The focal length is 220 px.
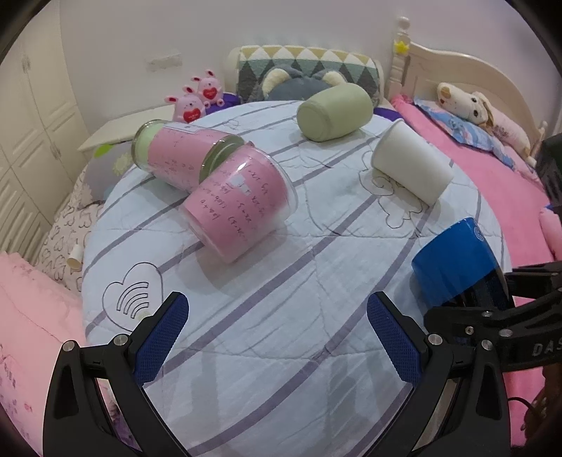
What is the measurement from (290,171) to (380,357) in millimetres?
204

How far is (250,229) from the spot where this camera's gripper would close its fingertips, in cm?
4.2

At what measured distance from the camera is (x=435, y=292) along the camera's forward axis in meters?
0.115

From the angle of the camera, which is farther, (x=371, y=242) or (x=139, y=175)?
(x=139, y=175)

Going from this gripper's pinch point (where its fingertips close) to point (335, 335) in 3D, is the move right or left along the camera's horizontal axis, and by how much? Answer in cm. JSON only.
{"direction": "right", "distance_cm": 4.1}

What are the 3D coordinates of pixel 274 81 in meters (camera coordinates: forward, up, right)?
(0.742, 0.618, -0.007)

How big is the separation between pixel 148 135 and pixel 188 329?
0.196m

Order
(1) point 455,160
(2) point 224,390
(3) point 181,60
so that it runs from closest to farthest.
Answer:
(2) point 224,390 < (1) point 455,160 < (3) point 181,60

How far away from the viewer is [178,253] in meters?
0.168

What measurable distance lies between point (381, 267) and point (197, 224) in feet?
0.475

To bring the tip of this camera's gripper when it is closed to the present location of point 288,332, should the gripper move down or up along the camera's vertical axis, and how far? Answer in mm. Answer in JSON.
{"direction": "down", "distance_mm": 33}

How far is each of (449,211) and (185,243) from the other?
293 mm

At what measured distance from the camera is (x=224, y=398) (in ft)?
0.338

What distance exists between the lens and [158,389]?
10.0cm

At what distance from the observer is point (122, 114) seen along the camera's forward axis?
112.2cm

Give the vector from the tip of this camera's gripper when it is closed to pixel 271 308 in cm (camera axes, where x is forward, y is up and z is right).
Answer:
(1.3, -1.9, -0.3)

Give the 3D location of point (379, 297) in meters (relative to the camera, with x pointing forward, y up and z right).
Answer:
(0.098, -0.034, 0.052)

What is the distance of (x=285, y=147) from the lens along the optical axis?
270 millimetres

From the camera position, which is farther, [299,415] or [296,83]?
[296,83]

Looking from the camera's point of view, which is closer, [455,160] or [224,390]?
[224,390]

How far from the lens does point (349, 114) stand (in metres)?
0.255

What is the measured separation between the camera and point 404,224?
7.52 inches

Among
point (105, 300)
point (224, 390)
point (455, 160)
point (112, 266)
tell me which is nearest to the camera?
point (224, 390)

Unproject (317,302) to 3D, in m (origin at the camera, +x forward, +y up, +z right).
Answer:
(0.147, -0.051, 0.029)

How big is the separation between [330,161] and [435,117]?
0.979 m

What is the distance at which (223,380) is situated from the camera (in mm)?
111

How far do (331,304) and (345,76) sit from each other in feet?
3.309
